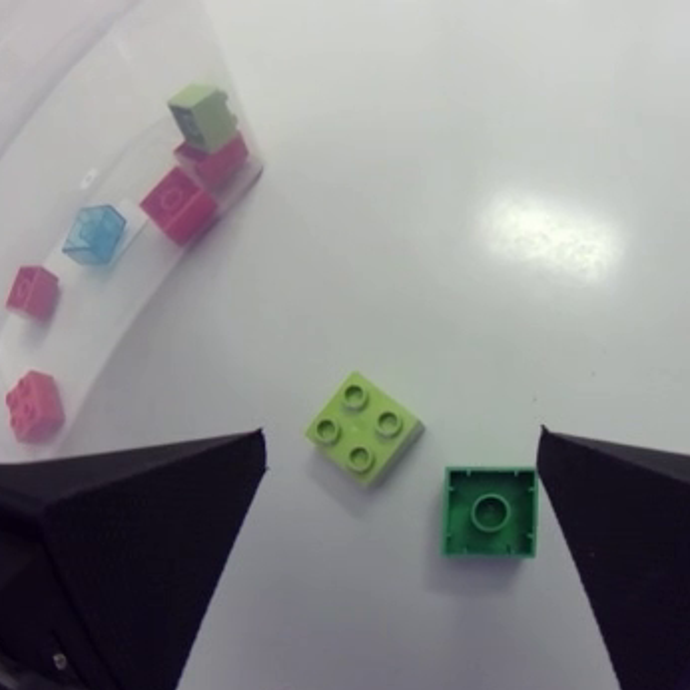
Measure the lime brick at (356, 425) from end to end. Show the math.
Physical span ≈ 3.3 cm
Opposite edges: (329, 403), (397, 458)
Span in pixels = √((397 − 329)² + (458 − 403)²) = 87 px
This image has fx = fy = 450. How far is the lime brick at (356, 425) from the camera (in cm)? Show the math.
Depth = focal length × physical span / span in pixels = 450 × 3.3 / 87 = 17.1 cm
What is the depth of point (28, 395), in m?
0.169
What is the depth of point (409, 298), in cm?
19.7
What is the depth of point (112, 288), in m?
0.194
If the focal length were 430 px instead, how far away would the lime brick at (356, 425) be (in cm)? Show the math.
Depth = focal length × physical span / span in pixels = 430 × 3.3 / 87 = 16.3 cm
